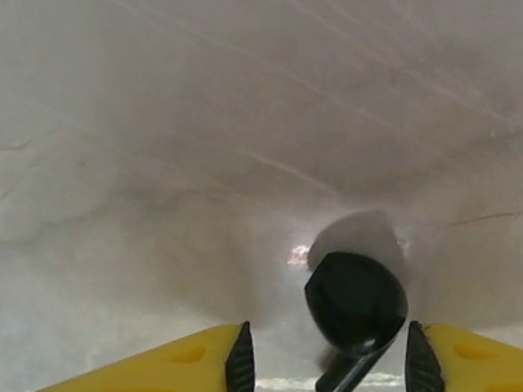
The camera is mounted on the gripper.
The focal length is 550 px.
<question>You're looking through the wrist camera. How would you move to aim straight at the black earbud near <354, 303>?</question>
<answer>Right 0.2 in / up 0.4 in.</answer>
